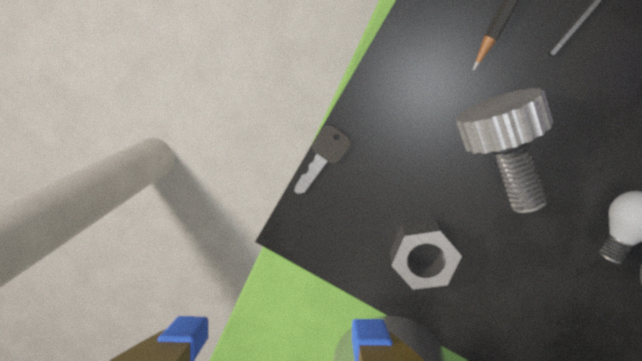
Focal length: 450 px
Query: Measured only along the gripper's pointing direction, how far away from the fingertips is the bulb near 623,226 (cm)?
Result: I'd say 13.7 centimeters.
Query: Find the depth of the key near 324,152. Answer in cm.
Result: The depth is 28.9 centimeters.
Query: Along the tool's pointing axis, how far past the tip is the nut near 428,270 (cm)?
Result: Something like 16.7 centimeters.
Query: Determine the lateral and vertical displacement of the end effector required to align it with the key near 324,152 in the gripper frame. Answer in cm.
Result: Shift 1.3 centimeters to the right and 5.2 centimeters up.
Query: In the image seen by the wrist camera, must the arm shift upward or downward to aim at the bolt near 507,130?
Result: It has to go up to point at the bolt near 507,130.
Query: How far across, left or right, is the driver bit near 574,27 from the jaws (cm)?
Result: Roughly 15.4 centimeters to the right for the driver bit near 574,27.
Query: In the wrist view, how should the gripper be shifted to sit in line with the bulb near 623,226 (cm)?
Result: Move 19.1 centimeters to the right and 0.8 centimeters up.
